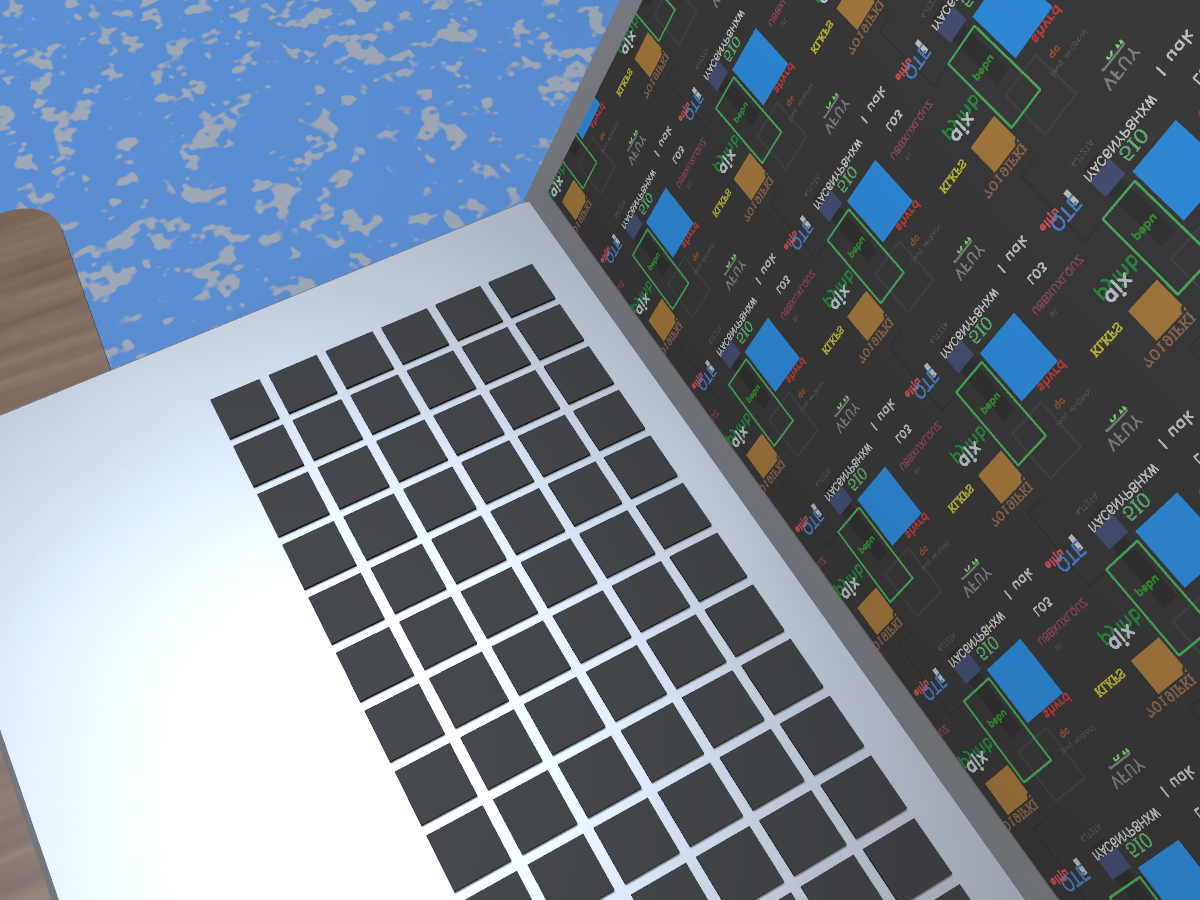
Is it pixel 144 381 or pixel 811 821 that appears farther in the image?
pixel 144 381

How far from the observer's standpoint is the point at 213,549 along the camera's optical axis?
1.253ft

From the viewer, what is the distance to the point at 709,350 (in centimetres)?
39.5

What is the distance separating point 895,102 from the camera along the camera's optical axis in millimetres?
333

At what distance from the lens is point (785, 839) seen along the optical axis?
340mm

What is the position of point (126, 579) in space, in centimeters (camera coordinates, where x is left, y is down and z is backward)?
(13.3, 3.6, -37.7)

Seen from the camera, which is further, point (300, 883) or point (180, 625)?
point (180, 625)

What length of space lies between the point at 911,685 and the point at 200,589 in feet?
0.646

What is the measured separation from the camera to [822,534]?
0.370 metres

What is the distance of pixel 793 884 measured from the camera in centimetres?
33.5

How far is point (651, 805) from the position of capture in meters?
0.344

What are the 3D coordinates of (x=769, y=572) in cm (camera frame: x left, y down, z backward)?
(-4.8, 3.5, -38.1)

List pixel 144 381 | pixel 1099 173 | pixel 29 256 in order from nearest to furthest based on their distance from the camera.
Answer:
pixel 1099 173 → pixel 144 381 → pixel 29 256

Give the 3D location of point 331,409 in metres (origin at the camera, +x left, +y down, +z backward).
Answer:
(0.082, -0.012, -0.407)

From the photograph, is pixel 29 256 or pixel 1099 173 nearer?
pixel 1099 173

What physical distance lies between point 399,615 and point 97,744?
0.279 ft

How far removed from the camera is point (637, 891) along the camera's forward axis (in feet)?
1.091

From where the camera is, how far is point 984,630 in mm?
332

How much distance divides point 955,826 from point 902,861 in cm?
1.8

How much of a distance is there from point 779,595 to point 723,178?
0.119 metres

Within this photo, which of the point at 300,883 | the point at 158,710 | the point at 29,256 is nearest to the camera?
the point at 300,883

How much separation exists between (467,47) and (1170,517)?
1.081 feet

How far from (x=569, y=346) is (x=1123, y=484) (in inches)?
7.11
